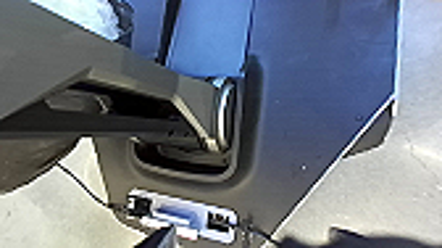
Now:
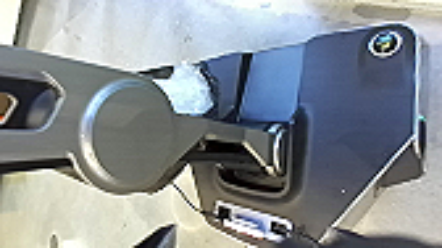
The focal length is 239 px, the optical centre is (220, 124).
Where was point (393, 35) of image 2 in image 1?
out of view
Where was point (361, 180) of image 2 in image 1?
[329, 154]
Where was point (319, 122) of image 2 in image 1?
[275, 77]
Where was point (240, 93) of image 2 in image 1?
[164, 36]
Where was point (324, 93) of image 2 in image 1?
[283, 37]
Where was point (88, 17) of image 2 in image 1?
out of view
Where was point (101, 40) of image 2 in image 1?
out of view
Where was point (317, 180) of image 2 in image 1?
[271, 155]
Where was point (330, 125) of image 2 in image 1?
[289, 80]
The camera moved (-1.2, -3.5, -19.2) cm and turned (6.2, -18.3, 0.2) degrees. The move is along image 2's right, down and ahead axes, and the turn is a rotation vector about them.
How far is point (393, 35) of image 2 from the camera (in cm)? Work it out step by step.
Same point in image 1: out of view, so can't triangulate
Depth ≈ 49.0 cm
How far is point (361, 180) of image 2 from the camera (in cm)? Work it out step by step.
Same point in image 1: (329, 154)
Lens distortion: small
Without the rotation = (329, 154) rotated by (-6.2, 18.3, -0.2) degrees = (446, 191)
Shift in x = 446 - 361 = 85 px
Pixels from centre = 446 - 220 = 226 px
Depth = (focal length · move right - pixels from centre · move ahead) / shift = (239 · (-1.2) - 226 · (-19.2)) / 85 = (-286.8 - (-4339.2)) / 85 = 4052.4 / 85 = 47.7 cm
